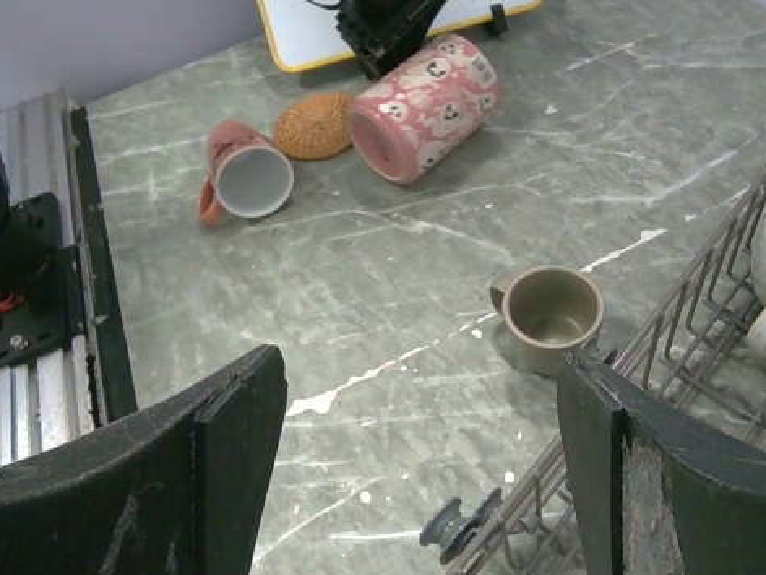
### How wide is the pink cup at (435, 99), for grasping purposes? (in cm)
About 8.2cm, judging by the image.

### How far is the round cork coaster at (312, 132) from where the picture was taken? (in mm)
Around 637mm.

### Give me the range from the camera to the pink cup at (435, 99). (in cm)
It's about 54.2cm away.

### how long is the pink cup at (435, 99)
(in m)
0.139m, roughly.

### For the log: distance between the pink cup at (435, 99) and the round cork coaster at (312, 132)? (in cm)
It comes to 15.7cm.

